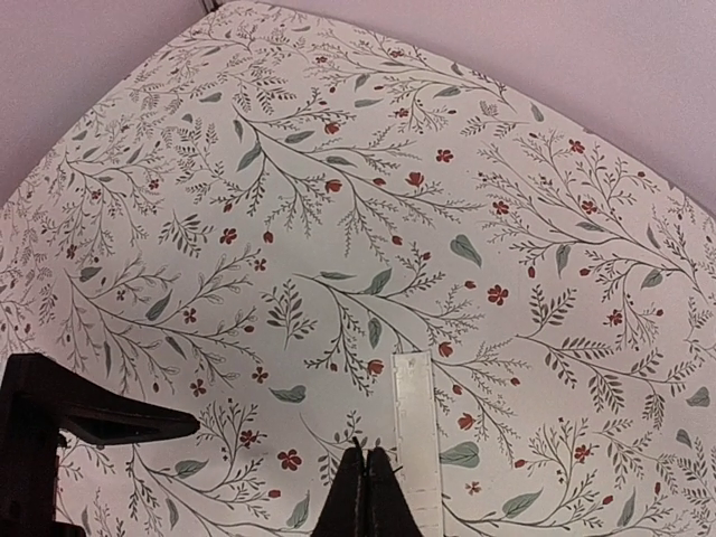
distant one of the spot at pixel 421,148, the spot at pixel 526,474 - the spot at pixel 421,148
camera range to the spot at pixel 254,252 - 32.1 cm
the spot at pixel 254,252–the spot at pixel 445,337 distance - 17.3 cm
